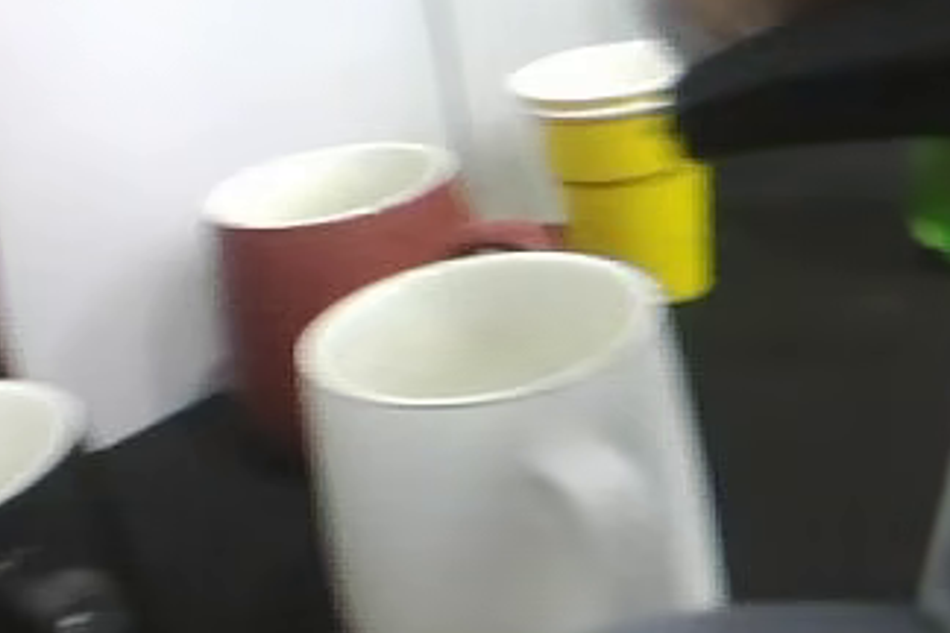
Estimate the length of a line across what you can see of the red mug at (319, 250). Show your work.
True span ≈ 9.3 cm
Edge pixels: (225, 352), (419, 144)
Span in the image = √((419 − 225)² + (352 − 144)²) = 284 px
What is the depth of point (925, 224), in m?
0.51
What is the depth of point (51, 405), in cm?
32.2
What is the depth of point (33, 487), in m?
0.29
